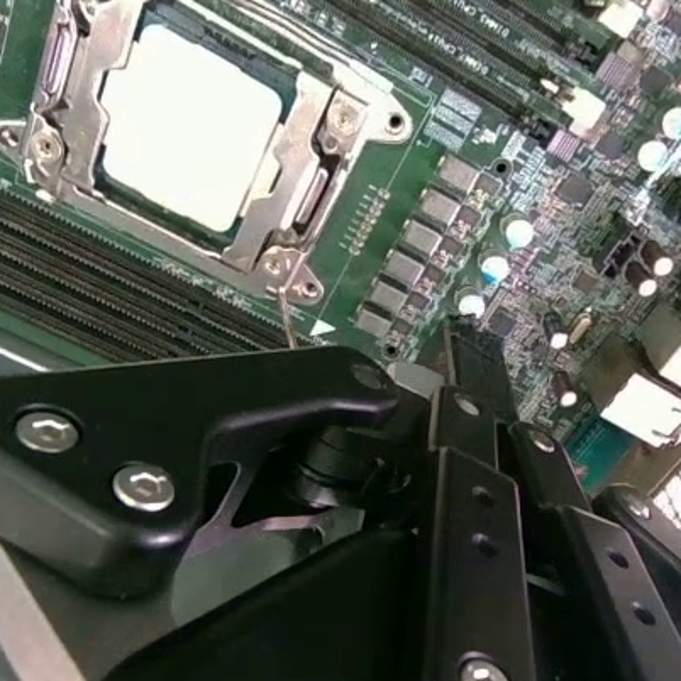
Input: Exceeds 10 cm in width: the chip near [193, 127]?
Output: no
